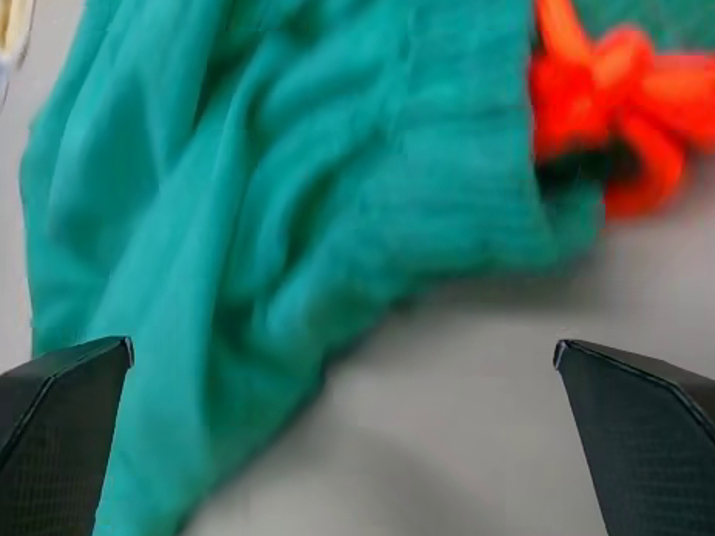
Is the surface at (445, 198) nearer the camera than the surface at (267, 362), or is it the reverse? Between the surface at (445, 198) and the surface at (267, 362), the one that comes first in depth is the surface at (445, 198).
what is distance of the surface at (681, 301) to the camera From the lens, the surface at (681, 301) is about 9.2 centimeters away.
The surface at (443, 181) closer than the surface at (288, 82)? Yes
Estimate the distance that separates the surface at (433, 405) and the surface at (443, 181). Measured in 3D, the distance from the surface at (433, 405) to the surface at (443, 181) is 4.7 centimeters.
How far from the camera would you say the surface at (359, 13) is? The surface at (359, 13) sits 12.5 centimeters from the camera.
